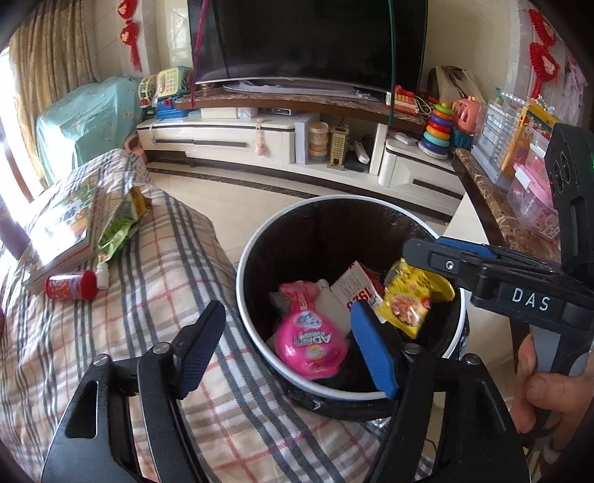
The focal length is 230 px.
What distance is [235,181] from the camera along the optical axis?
1181 millimetres

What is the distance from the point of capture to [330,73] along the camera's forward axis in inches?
33.26

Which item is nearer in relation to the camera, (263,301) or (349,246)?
(263,301)

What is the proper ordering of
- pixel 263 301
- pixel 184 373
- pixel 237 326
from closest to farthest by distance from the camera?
pixel 184 373
pixel 237 326
pixel 263 301

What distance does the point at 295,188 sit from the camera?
1.121m

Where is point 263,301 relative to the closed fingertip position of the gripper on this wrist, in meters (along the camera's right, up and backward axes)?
(-0.020, -0.016, -0.071)

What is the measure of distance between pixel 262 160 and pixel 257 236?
985 mm

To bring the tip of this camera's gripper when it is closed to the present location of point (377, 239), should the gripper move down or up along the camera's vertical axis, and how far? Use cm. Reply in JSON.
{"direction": "up", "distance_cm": 4.1}

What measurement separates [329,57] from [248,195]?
2.617 ft

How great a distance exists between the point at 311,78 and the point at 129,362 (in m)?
1.199

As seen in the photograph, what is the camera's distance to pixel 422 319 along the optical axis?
14.9 cm

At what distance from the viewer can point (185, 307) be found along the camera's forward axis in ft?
0.585

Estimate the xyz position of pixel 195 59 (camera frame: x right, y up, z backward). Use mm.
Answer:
(-494, 1010, -876)

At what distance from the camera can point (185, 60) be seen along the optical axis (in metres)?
1.109

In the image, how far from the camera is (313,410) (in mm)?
124

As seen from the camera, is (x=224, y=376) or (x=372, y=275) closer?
(x=224, y=376)

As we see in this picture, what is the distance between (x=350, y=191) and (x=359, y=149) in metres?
0.236

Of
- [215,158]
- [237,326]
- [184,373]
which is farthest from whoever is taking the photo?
[215,158]

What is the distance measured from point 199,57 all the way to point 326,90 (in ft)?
2.599

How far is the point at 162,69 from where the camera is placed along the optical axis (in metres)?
1.195

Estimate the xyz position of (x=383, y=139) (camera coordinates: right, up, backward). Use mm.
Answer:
(429, 457, -865)

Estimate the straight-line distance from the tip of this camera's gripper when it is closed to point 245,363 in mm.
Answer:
59

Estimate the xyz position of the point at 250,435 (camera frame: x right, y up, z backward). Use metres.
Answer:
(-0.025, -0.132, -0.117)

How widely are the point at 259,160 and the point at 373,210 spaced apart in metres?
0.974

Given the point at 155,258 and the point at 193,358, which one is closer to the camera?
the point at 193,358

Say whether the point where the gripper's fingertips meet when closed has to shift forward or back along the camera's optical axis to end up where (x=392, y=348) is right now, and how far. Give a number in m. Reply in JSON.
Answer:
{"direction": "back", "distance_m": 0.058}

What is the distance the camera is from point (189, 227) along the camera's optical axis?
26.9cm
